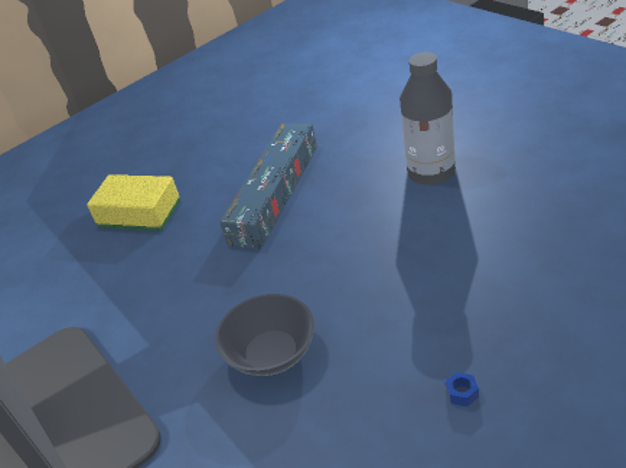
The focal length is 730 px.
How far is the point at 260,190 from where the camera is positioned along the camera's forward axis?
881 millimetres

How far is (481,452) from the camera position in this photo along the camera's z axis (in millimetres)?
615

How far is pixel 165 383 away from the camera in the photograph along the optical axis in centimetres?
72.8

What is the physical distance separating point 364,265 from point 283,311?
114 mm

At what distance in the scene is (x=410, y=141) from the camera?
0.867 meters

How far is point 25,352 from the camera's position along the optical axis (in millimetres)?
781

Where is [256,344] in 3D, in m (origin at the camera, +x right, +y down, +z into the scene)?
(-0.059, 0.114, 0.742)

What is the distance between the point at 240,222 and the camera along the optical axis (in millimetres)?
842

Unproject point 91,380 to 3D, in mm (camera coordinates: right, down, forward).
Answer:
(-228, 152, 733)

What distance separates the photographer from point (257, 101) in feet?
3.675

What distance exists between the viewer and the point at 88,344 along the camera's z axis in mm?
773

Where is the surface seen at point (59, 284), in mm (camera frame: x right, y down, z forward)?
(-311, 62, 874)

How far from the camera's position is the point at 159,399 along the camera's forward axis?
28.08 inches
